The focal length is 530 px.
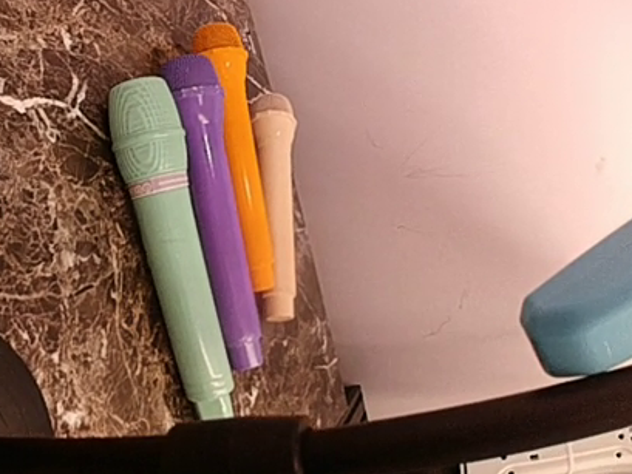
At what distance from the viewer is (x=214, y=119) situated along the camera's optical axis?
0.36 meters

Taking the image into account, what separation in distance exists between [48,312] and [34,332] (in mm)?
14

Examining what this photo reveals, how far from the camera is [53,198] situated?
0.25 metres

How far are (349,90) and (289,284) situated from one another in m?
0.34

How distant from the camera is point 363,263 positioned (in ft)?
2.36

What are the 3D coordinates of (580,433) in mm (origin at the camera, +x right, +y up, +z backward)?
(52, -37, -89)

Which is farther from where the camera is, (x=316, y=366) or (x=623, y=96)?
(x=623, y=96)

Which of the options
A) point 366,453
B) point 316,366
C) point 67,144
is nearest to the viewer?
point 366,453

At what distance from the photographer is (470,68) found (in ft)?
2.18

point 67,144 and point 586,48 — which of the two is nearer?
point 67,144

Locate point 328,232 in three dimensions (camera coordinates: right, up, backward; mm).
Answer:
(17, 6, -731)

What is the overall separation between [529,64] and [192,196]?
0.51m

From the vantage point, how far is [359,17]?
2.283 ft

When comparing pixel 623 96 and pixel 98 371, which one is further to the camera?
pixel 623 96

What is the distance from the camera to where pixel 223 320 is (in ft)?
1.21

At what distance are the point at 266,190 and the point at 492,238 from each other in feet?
1.09

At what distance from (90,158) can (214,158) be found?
9.9 centimetres

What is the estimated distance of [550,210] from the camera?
651mm

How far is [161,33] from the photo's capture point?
40.0 centimetres

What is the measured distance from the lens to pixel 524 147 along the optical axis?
2.147 feet

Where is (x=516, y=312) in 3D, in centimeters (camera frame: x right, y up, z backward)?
(27.0, -9.9, -67.2)

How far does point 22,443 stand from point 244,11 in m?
0.61

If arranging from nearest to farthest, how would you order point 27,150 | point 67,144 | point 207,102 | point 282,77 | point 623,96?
point 27,150 < point 67,144 < point 207,102 < point 623,96 < point 282,77
